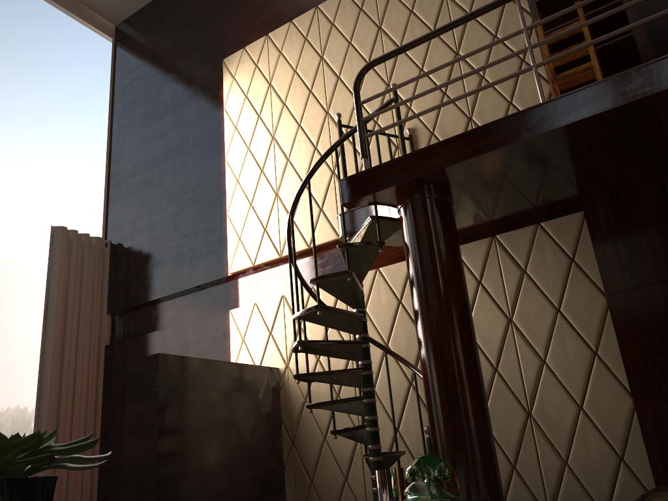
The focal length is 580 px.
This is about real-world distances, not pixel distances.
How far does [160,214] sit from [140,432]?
2917 mm

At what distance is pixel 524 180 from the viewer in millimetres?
3294

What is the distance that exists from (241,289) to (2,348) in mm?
2651

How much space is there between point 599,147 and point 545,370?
138 centimetres

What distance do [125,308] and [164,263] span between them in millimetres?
672

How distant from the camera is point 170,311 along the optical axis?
567 centimetres

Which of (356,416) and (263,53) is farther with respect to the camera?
(263,53)

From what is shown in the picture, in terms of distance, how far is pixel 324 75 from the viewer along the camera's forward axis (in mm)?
5189

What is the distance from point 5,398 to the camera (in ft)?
18.8

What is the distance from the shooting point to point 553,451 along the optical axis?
340cm

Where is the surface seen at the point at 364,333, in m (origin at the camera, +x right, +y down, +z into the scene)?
(0.19, 0.52, 3.64)

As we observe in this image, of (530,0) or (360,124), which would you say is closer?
(360,124)

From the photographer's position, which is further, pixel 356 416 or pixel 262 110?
pixel 262 110

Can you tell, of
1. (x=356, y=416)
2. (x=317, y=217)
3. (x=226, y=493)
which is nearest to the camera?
(x=226, y=493)

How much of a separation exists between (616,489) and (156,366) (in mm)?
2784

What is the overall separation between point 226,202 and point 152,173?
1.26 metres

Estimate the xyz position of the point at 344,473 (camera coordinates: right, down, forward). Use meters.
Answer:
(0.08, 1.59, 4.11)

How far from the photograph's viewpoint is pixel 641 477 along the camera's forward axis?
3.13m

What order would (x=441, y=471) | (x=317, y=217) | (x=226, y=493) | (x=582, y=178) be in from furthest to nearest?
1. (x=317, y=217)
2. (x=226, y=493)
3. (x=582, y=178)
4. (x=441, y=471)

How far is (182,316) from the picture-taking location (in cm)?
556

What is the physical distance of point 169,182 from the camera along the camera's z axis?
607 cm

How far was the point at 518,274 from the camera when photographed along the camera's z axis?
377cm

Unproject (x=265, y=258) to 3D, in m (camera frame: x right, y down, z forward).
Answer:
(-0.59, 0.07, 5.02)
